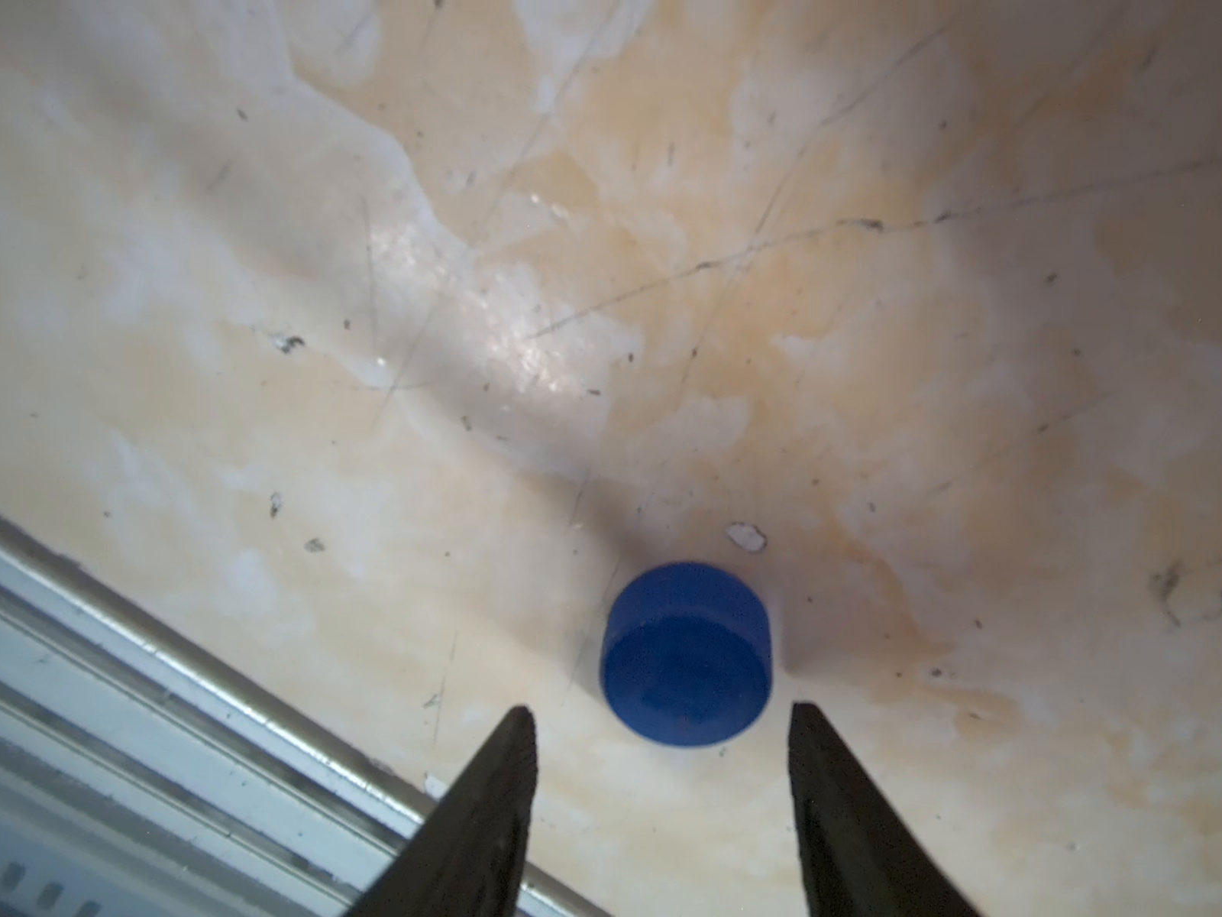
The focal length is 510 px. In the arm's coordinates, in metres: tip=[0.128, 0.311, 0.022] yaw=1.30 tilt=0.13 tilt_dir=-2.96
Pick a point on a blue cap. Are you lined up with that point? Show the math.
Blue cap: pixel (689, 656)
Going straight down, the gripper lands at: (666, 743)
Offset right in the picture ~ 0.004 m
Offset up in the picture ~ 0.019 m
Picture right, in the arm's axes = (cos(yaw), sin(yaw)) = (cos(1.30), sin(1.30)) = (0.267, 0.964)
Picture up, in the arm's axes = (-sin(yaw), cos(yaw)) = (-0.964, 0.267)
Move = offset right * picture right + offset up * picture up = 0.004 * (0.267, 0.964) + 0.019 * (-0.964, 0.267) = (-0.017, 0.009) m
New position = tip + move = (0.128, 0.311) + (-0.017, 0.009) = (0.111, 0.320) m
Distance to move = sqrt((-0.017)**2 + 0.009**2) = 0.019 m
Lined up (within 0.02 m)? 0.019 < 0.02, so yes
